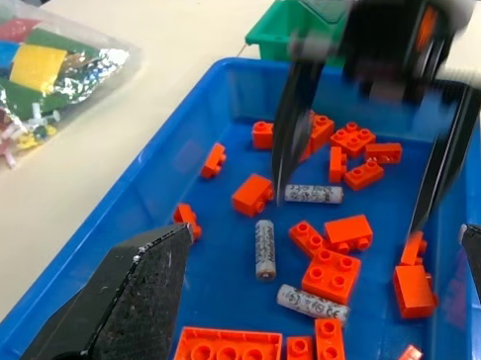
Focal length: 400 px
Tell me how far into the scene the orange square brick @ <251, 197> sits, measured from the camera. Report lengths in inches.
approximately 12.0in
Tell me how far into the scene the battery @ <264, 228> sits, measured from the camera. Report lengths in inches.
approximately 11.1in
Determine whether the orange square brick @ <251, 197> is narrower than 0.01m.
no
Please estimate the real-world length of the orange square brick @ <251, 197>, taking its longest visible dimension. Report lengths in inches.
approximately 1.3in
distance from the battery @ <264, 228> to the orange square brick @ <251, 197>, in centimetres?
approximately 3.4cm
